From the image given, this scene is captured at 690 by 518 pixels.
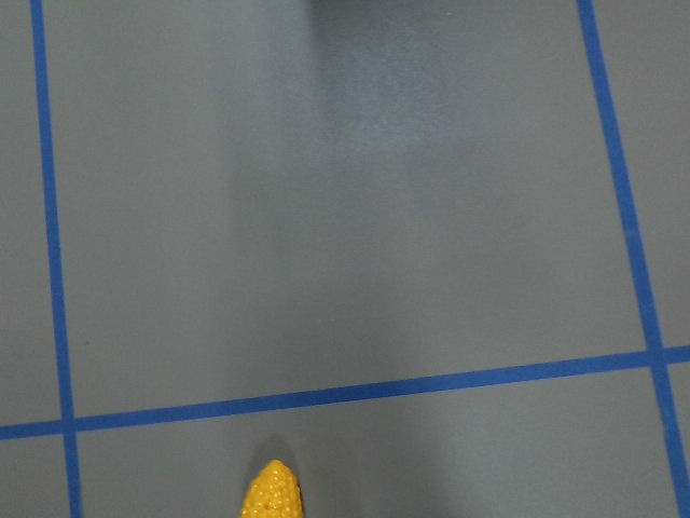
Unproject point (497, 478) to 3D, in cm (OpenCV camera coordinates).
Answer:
(9.8, 14.2, 31.9)

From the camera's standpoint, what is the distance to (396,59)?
34.6cm

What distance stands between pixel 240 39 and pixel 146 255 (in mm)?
171

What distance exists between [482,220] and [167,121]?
23.6 centimetres

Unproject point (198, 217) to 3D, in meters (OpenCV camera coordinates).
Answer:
(-0.105, -0.028, 0.356)

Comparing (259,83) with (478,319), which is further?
(259,83)

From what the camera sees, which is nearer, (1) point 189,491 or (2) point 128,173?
(1) point 189,491

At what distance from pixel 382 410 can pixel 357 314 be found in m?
0.07

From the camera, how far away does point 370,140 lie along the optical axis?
0.34 m

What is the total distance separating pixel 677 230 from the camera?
12.41 inches

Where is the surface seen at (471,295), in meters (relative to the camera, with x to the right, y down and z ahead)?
(0.084, 0.025, 0.329)

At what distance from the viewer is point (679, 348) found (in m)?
0.31

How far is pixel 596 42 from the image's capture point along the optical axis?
1.080 feet

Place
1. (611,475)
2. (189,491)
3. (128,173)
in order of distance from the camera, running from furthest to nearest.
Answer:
(128,173)
(189,491)
(611,475)

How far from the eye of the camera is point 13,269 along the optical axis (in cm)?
37.2

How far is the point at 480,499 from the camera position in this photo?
31.9 cm

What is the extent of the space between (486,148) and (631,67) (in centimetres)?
10.7

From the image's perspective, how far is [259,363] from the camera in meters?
0.34

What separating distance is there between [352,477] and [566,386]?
15.1 centimetres

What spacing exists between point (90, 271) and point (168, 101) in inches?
5.39

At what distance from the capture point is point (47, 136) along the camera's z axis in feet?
1.23

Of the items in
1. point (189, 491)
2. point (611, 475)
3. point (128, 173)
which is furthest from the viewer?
point (128, 173)

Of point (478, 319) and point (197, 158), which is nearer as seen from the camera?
point (478, 319)
